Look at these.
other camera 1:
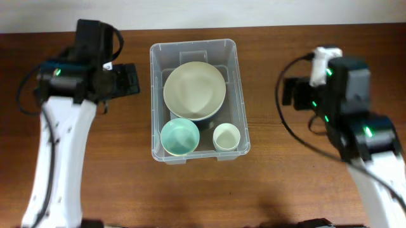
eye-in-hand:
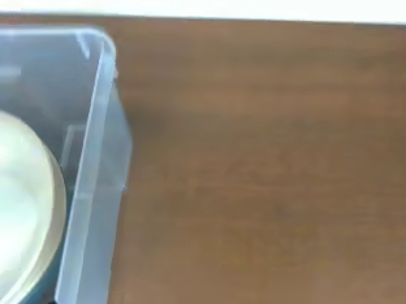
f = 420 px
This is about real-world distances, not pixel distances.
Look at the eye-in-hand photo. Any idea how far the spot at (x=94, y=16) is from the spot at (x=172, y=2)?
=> 11cm
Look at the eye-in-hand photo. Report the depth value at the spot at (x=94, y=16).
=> 59cm
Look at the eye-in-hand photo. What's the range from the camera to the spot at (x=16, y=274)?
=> 38cm
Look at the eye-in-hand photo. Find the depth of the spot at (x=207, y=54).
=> 54cm
